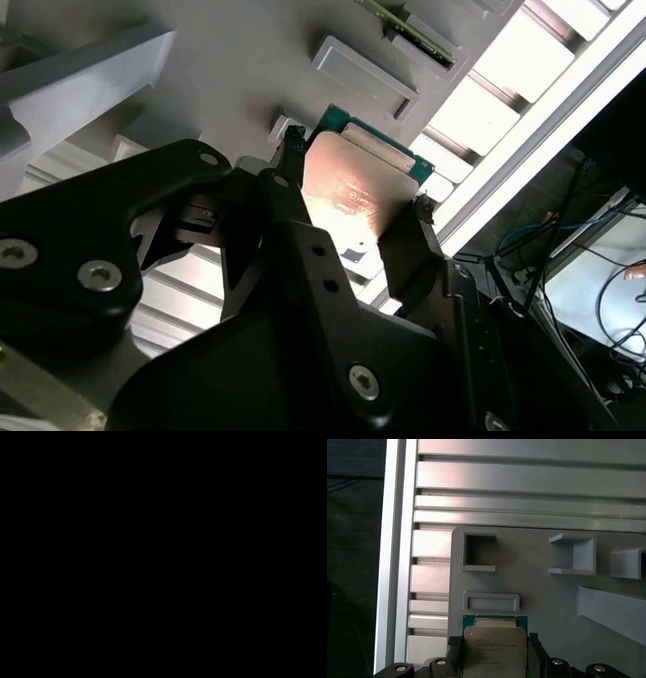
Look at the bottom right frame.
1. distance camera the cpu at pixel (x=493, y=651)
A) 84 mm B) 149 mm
B)
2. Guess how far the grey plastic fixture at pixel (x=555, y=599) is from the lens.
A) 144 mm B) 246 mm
B)
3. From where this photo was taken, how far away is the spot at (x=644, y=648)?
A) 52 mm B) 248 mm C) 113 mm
B)
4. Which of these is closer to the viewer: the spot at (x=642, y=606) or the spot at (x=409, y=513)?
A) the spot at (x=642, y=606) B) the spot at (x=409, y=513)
A)
